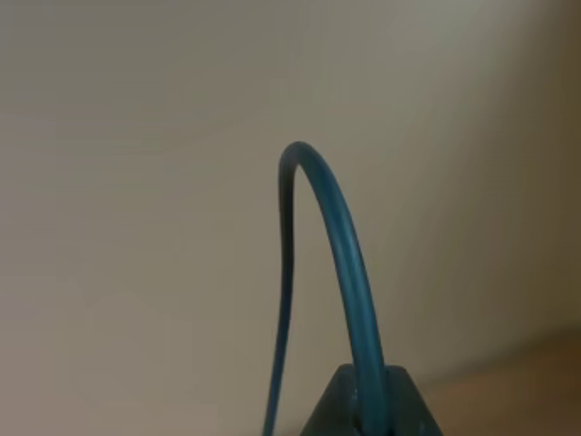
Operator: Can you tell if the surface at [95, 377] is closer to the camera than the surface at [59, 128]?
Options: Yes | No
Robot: No
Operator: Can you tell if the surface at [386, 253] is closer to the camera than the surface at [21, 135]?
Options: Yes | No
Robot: No
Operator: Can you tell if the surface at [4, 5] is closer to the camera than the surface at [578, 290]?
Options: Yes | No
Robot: Yes
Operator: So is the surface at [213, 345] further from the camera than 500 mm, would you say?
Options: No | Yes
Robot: Yes
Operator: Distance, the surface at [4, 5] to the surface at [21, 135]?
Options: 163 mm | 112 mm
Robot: 112 mm
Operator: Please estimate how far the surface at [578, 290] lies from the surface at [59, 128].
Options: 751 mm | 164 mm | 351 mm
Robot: 751 mm
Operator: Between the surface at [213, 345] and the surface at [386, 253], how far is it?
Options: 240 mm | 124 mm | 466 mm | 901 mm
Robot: 240 mm
